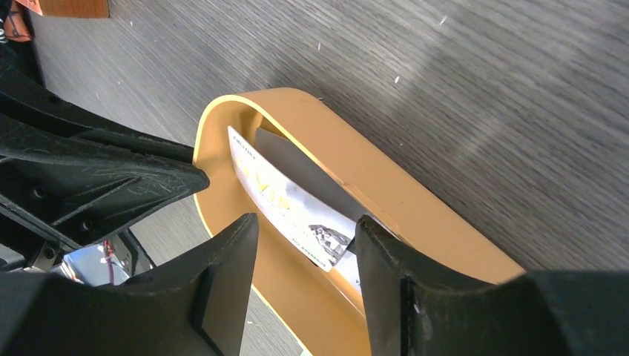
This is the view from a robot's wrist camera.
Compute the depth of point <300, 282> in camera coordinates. Approx. 7.5 inches
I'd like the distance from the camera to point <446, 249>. Approx. 4.7 inches
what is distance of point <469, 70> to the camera Approx. 4.5 inches
